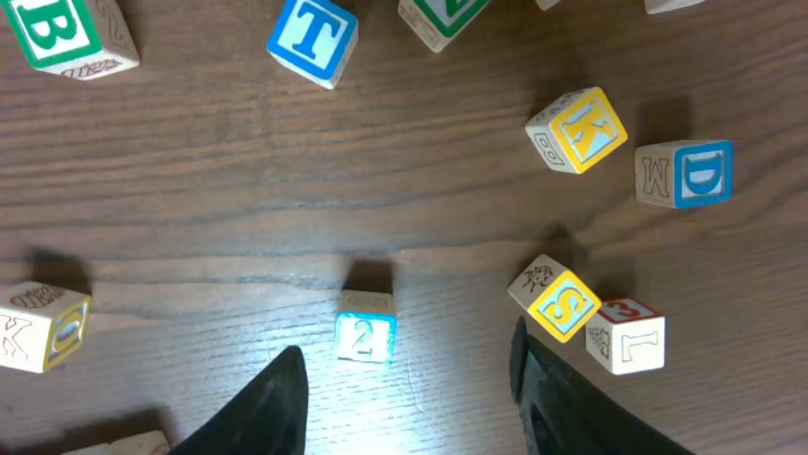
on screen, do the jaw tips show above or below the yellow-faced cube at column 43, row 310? Below.
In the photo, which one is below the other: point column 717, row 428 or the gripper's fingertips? Point column 717, row 428.
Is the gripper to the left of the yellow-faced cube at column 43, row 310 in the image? no
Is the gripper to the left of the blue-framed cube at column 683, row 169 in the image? yes
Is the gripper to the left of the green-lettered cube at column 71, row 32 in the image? no
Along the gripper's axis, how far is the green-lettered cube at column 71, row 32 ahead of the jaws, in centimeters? 10.6 cm.
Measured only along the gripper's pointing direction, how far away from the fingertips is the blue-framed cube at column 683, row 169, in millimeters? 121 mm forward.
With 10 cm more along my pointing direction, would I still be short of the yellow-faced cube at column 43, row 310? no
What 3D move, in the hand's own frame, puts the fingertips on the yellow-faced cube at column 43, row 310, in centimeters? 16.7 cm left / 4.3 cm down / 8.3 cm forward.
